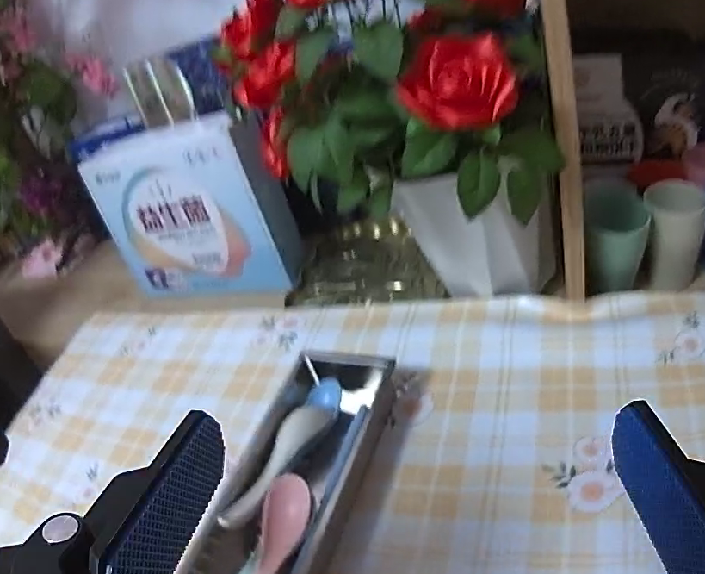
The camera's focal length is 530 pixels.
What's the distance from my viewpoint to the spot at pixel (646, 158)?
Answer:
Roughly 56.3 cm from the viewpoint.
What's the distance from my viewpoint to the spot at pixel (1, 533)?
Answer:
Roughly 45.0 cm from the viewpoint.
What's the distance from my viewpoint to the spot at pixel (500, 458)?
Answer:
Roughly 39.3 cm from the viewpoint.
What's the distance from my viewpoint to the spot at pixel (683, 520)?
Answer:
Roughly 7.1 cm from the viewpoint.
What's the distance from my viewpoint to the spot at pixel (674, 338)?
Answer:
Roughly 42.0 cm from the viewpoint.
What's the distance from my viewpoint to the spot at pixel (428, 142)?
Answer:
Roughly 38.3 cm from the viewpoint.
